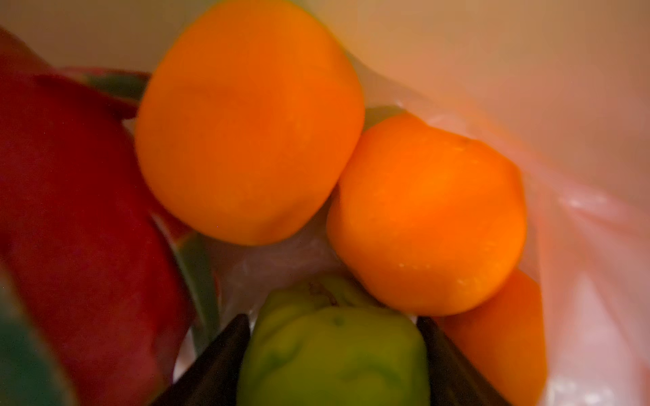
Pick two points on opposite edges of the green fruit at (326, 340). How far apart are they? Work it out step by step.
True size ≈ 5.6 cm
Edge pixels: (251, 340), (423, 340)
Size in the image = 423 − 251 = 172 px
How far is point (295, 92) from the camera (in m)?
0.060
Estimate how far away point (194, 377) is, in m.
0.062
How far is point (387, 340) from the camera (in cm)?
6.7
